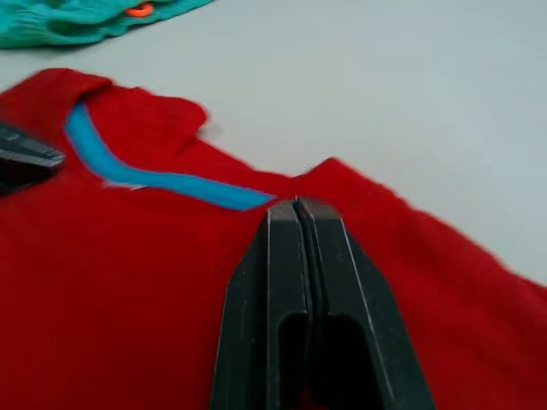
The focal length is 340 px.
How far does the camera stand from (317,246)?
0.066 m

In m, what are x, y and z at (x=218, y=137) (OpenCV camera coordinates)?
(-0.028, -0.032, 0.167)

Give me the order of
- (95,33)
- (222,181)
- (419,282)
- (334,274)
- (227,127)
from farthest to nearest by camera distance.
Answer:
(95,33) → (227,127) → (222,181) → (419,282) → (334,274)

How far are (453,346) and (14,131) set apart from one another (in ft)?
0.542

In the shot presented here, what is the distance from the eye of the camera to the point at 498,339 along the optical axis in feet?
0.260

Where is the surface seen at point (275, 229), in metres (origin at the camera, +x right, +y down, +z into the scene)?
(0.000, 0.006, 0.070)

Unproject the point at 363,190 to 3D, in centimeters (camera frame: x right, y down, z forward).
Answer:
(3.0, -0.4, 11.5)

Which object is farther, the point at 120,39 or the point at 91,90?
the point at 120,39

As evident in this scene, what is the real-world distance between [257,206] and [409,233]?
1.88 inches

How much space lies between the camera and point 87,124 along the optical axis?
157mm

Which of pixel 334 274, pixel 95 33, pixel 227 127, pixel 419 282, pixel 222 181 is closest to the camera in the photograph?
pixel 334 274

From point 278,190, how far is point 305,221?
0.045 metres

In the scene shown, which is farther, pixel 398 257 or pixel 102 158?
pixel 102 158

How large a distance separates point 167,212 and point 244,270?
0.062 metres

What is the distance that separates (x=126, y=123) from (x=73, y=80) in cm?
5.0

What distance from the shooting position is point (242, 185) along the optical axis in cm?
12.3

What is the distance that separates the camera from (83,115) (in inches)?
6.33

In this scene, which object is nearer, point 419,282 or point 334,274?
point 334,274

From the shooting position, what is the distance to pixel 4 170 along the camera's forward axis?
0.403ft

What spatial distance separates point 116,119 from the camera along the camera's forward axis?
163 millimetres

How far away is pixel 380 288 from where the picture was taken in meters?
0.061

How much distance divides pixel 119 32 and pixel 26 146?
0.208 m

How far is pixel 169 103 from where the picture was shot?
6.99 inches
